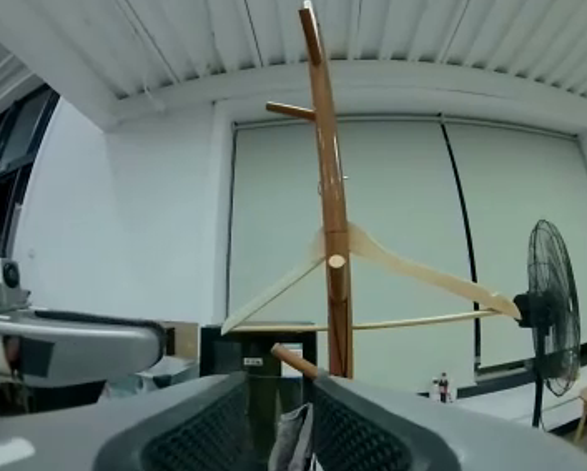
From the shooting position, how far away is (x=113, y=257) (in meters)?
1.598

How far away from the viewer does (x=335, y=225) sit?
32.7 centimetres

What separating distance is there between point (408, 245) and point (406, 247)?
1.7cm

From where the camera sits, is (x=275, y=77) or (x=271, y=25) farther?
(x=275, y=77)

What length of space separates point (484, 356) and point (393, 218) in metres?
1.167

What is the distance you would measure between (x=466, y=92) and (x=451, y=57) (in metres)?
0.308

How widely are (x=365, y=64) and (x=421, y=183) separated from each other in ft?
3.301

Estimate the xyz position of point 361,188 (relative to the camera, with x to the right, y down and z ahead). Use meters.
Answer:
(0.484, -0.333, 1.761)

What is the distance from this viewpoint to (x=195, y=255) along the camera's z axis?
1556 millimetres

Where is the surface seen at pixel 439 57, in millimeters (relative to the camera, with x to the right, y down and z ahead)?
(1145, -1393, 1617)

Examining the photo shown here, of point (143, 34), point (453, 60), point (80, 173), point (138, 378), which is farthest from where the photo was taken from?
point (80, 173)

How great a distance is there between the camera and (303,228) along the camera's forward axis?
1.720m

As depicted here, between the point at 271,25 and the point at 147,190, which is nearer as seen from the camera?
the point at 271,25

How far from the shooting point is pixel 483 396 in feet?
4.523

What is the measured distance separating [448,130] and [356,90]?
0.829m

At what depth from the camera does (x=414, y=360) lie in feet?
4.700

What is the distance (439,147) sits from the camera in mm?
1808

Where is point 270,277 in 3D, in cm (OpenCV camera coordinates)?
(-15.5, 27.7, 165.5)

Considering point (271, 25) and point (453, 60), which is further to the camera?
point (453, 60)

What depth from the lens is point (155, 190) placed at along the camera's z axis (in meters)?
1.708

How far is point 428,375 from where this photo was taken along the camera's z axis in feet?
4.582

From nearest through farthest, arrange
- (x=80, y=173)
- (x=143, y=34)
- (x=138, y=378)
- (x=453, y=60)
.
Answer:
(x=138, y=378), (x=143, y=34), (x=453, y=60), (x=80, y=173)

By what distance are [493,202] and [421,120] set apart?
0.849 m
